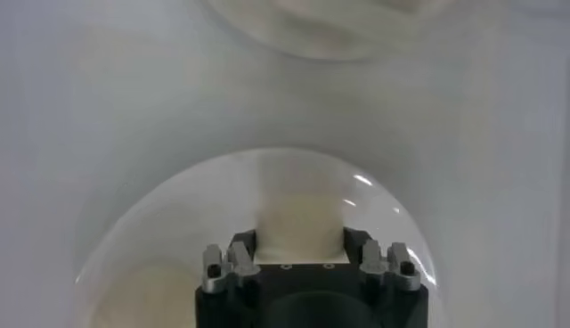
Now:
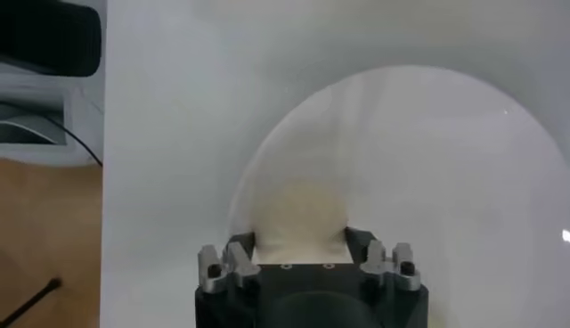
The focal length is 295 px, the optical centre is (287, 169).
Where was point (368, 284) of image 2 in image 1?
on the gripper
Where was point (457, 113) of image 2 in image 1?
[334, 195]
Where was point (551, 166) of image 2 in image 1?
[416, 251]
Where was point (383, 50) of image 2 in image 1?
[270, 123]
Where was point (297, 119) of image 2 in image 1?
[161, 197]
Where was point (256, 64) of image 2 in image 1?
[132, 127]
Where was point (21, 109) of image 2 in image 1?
out of view
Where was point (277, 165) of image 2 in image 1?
[136, 242]
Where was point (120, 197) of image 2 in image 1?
out of view
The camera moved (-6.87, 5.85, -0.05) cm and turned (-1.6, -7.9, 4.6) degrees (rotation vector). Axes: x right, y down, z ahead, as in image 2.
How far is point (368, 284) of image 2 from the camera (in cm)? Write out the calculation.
Match in image 1: it moves with the camera, so can't triangulate
Depth ≈ 15.1 cm
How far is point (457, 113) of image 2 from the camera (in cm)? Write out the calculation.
Match in image 1: (334, 195)
Lens distortion: small
With the camera's turn undone = (334, 195) rotated by (1.6, 7.9, -4.6) degrees = (378, 182)
Parallax in x = 378 - 457 = -79 px
Pixels from centre = 378 - 287 = 91 px
Depth = (focal length * move right - pixels from centre * move ahead) / parallax = (295 * (-6.87) - 91 * (-0.05)) / (-79) = (-2026.65 - (-4.55)) / (-79) = -2022.1 / (-79) = 25.6 cm
